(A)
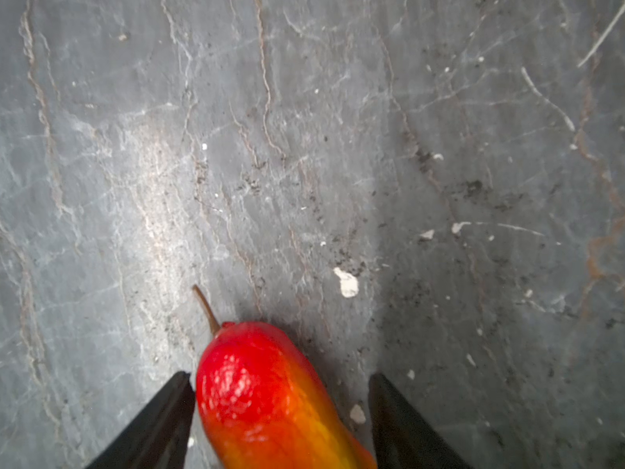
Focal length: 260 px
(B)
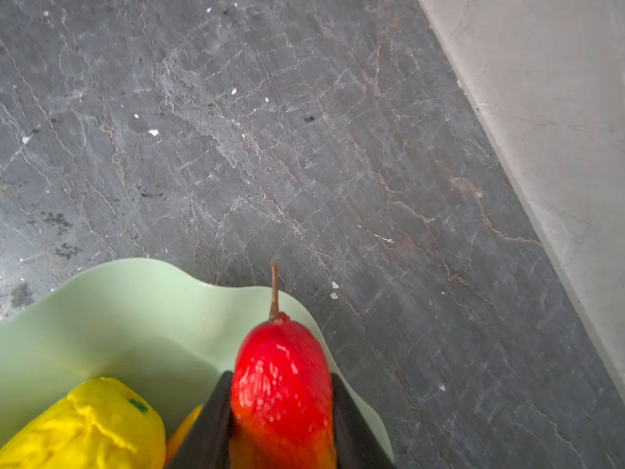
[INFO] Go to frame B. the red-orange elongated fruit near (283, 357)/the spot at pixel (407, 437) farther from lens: the spot at pixel (407, 437)
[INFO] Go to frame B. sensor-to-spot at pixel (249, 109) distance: 19.9 centimeters
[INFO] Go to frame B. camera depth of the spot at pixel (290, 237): 19.1 centimeters
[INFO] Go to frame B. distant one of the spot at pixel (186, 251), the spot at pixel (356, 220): the spot at pixel (356, 220)
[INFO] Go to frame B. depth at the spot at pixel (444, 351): 21.4 centimeters
